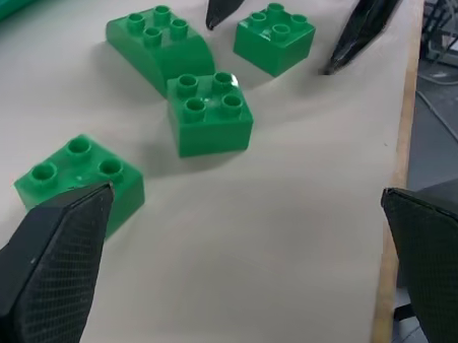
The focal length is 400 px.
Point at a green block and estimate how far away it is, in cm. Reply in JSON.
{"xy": [83, 162], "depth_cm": 14.8}
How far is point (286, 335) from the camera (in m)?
0.129
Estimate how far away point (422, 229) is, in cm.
8.6
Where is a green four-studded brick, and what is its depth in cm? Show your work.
Position in the image: (273, 38)
Edges: (240, 21), (307, 54)
Apparent span = sqrt((307 - 240)**2 + (54 - 21)**2) = 75 px
Actual span ~ 4.2 cm
Distance = focal length * actual span / apparent span = 400 * 4.2 / 75 = 22.4 cm
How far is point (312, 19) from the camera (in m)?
0.260
